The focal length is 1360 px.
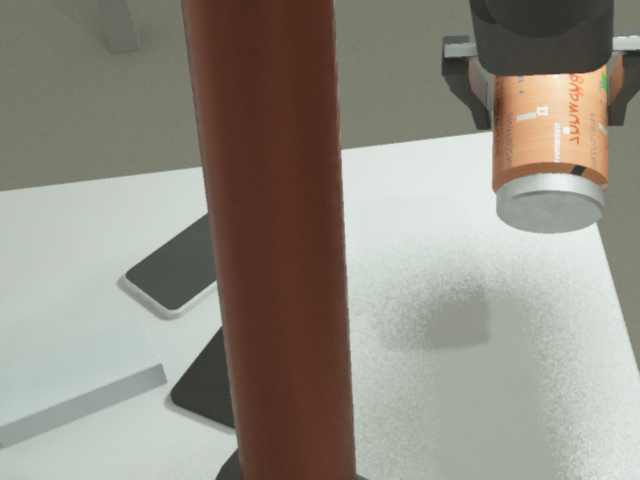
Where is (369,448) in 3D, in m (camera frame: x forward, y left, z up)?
(0.972, -0.035, -0.149)

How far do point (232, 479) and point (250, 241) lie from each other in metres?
0.21

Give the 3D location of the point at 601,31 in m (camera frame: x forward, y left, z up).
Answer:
(0.771, -0.160, 0.118)

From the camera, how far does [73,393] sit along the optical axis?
1008 millimetres

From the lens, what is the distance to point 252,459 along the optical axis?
0.73 metres

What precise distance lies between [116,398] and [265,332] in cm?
39.0

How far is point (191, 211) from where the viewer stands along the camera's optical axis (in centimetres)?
117.2

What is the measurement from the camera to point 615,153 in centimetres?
228.5

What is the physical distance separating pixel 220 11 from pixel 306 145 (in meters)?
0.08

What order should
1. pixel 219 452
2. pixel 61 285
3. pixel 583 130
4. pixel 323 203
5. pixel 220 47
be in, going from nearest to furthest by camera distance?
pixel 220 47 → pixel 323 203 → pixel 583 130 → pixel 219 452 → pixel 61 285

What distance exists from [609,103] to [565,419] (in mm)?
240

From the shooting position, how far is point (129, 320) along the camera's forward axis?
41.52 inches

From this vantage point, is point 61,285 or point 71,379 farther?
point 61,285

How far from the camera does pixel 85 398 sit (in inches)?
39.82

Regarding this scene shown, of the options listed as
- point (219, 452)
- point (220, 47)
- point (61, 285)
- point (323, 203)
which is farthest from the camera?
point (61, 285)

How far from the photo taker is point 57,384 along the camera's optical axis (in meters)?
1.02

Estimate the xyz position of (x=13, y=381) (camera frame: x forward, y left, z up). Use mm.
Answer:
(1024, 231, -107)

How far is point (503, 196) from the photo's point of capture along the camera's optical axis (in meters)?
0.87

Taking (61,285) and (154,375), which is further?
(61,285)

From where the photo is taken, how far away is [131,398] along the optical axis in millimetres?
1031

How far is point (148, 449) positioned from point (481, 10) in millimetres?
422

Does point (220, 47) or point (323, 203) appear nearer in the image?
point (220, 47)

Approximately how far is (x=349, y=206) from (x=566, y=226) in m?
0.29
